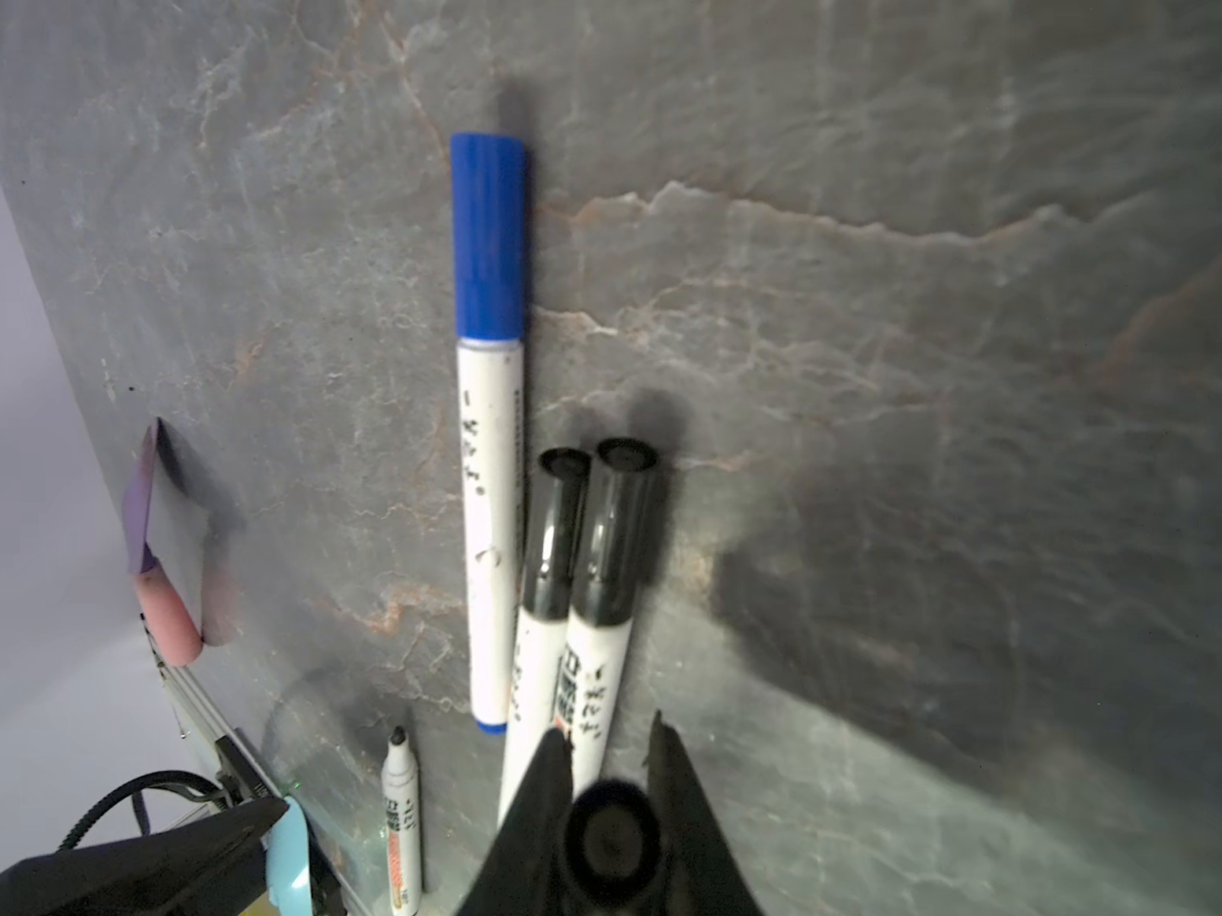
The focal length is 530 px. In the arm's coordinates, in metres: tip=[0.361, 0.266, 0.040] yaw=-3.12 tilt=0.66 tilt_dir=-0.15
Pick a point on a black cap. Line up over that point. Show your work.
Black cap: at (618, 506)
Where the gripper would land: (676, 668)
Gap right in the image ≈ -0.007 m
Gap up in the image ≈ 0.039 m
Image right, in the arm's axes = (cos(yaw), sin(yaw)) = (cos(-3.12), sin(-3.12)) = (-1.000, -0.022)
Image up, in the arm's axes = (-sin(yaw), cos(yaw)) = (0.022, -1.000)
Move = gap right × image right + gap up × image up = -0.007 × (-1.000, -0.022) + 0.039 × (0.022, -1.000) = (0.008, -0.039) m
New position = tip + move = (0.361, 0.266) + (0.008, -0.039) = (0.369, 0.227) m
Distance to move = √(0.008² + (-0.039)²) = 0.040 m
Lined up to begin with (within 0.02 m)? 0.040 ≥ 0.02, so no
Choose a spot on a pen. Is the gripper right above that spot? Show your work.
Pen: at (486, 159)
Where the gripper would land: (676, 668)
Gap right in the image ≈ -0.037 m
Gap up in the image ≈ 0.094 m
Image right, in the arm's axes = (cos(yaw), sin(yaw)) = (cos(-3.12), sin(-3.12)) = (-1.000, -0.022)
Image up, in the arm's axes = (-sin(yaw), cos(yaw)) = (0.022, -1.000)
Move = gap right × image right + gap up × image up = -0.037 × (-1.000, -0.022) + 0.094 × (0.022, -1.000) = (0.039, -0.093) m
New position = tip + move = (0.361, 0.266) + (0.039, -0.093) = (0.400, 0.173) m
Distance to move = √(0.039² + (-0.093)²) = 0.101 m
Lined up (within 0.02 m)? 0.101 ≥ 0.02, so no
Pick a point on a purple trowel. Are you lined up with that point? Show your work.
Purple trowel: at (167, 614)
Where the gripper would land: (676, 668)
Gap right in the image ≈ -0.409 m
Gap up in the image ≈ -0.158 m (measured parallel to the ground, though from here the point appears above the landing spot)
Image right, in the arm's axes = (cos(yaw), sin(yaw)) = (cos(-3.12), sin(-3.12)) = (-1.000, -0.022)
Image up, in the arm's axes = (-sin(yaw), cos(yaw)) = (0.022, -1.000)
Move = gap right × image right + gap up × image up = -0.409 × (-1.000, -0.022) + (-0.158) × (0.022, -1.000) = (0.406, 0.167) m
New position = tip + move = (0.361, 0.266) + (0.406, 0.167) = (0.767, 0.433) m
Distance to move = √(0.406² + 0.167²) = 0.439 m
Lined up (within 0.02 m)? 0.439 ≥ 0.02, so no
